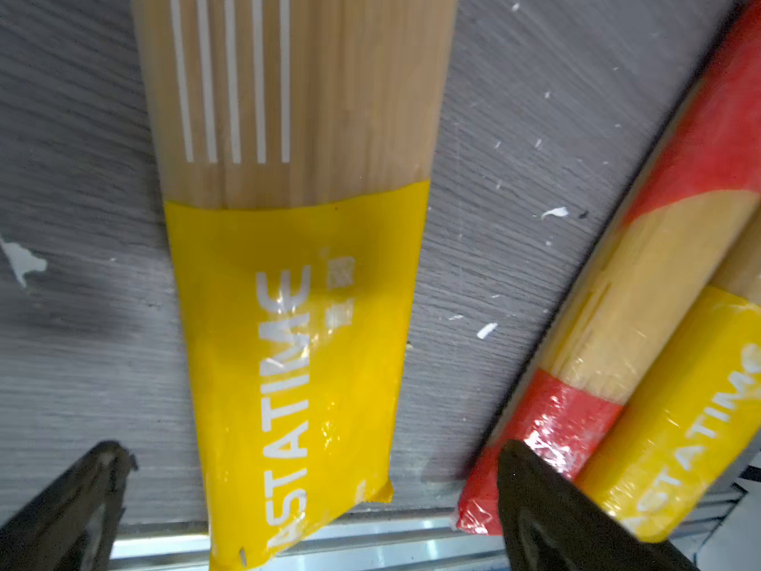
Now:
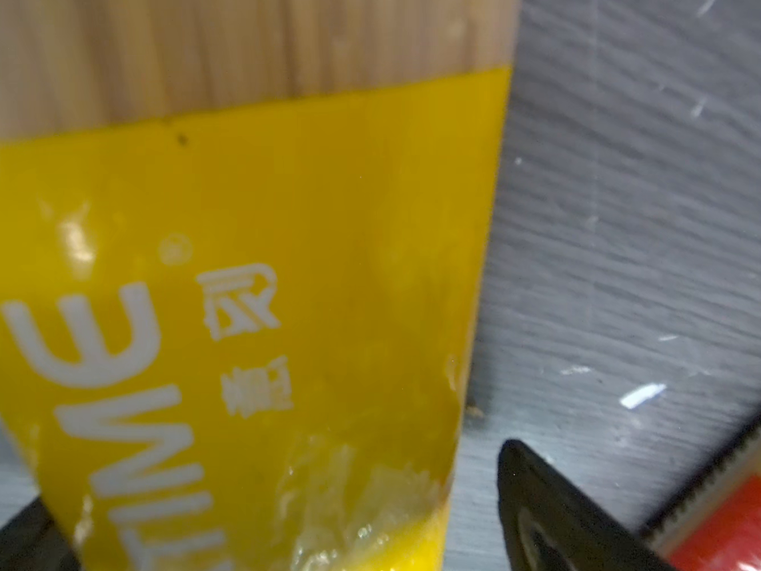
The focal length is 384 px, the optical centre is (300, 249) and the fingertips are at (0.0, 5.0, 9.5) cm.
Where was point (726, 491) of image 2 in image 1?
[528, 381]
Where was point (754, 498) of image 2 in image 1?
[539, 380]
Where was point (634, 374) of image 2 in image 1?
[482, 318]
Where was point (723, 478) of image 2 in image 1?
[526, 375]
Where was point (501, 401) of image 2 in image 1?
[421, 339]
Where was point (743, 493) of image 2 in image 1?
[534, 379]
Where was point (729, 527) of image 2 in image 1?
[530, 400]
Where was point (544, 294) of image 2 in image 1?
[440, 274]
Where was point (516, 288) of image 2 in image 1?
[428, 272]
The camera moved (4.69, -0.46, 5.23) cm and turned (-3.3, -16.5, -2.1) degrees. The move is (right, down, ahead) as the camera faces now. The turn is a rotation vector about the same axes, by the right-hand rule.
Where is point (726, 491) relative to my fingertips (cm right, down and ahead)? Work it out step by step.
Match in image 1: (528, 381)
Lens distortion: small
With the camera's turn undone = (528, 381) rotated by (3.3, 16.5, 2.1) degrees = (700, 400)
Shift in y = 400 - 491 = -91 px
Pixels from centre = 400 - 249 = 151 px
Depth = (focal length × move down - pixels from centre × move ahead) / shift = (384 × (-0.46) - 151 × 5.23) / (-91) = (-176.64 - 789.73) / (-91) = -966.37 / (-91) = 10.6 cm
Right of the camera ≈ 11.8 cm
Down from the camera ≈ 6.3 cm
Offset = (right, down, depth) - fingertips = (11.8, 6.3, 10.6) - (0.0, 5.0, 9.5) = (11.8, 1.3, 1.1) cm
Between the fingers? no
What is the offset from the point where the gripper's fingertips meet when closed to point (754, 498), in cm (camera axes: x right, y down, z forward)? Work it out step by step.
Match in image 1: (539, 380)
Lens distortion: small
With the camera's turn undone = (539, 380) rotated by (3.3, 16.5, 2.1) degrees = (717, 400)
Shift in y = 400 - 498 = -98 px
Pixels from centre = 400 - 249 = 151 px
Depth = (focal length × move down - pixels from centre × move ahead) / shift = (384 × (-0.46) - 151 × 5.23) / (-98) = (-176.64 - 789.73) / (-98) = -966.37 / (-98) = 9.9 cm
Right of the camera ≈ 11.7 cm
Down from the camera ≈ 6.0 cm
Offset = (right, down, depth) - fingertips = (11.7, 6.0, 9.9) - (0.0, 5.0, 9.5) = (11.7, 1.0, 0.4) cm
Between the fingers? no
